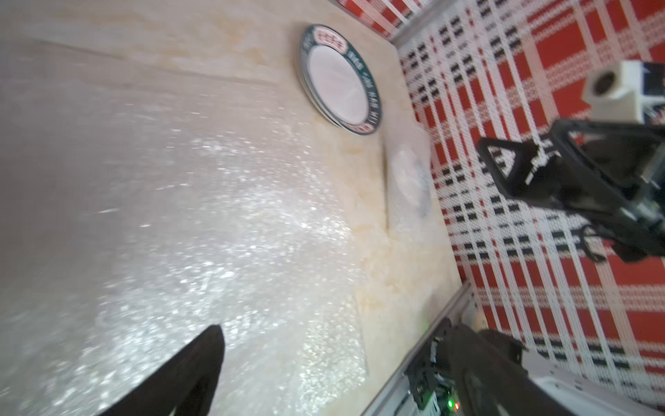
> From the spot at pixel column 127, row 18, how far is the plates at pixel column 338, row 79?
31.6 centimeters
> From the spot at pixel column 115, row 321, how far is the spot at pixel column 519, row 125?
80.9 centimeters
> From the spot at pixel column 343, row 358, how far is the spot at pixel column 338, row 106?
39.4 centimeters
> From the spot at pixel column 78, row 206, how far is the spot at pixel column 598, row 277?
88.2 centimeters
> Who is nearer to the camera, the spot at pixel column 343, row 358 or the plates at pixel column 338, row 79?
the spot at pixel column 343, row 358
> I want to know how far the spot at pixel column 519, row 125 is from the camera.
59.1 centimeters
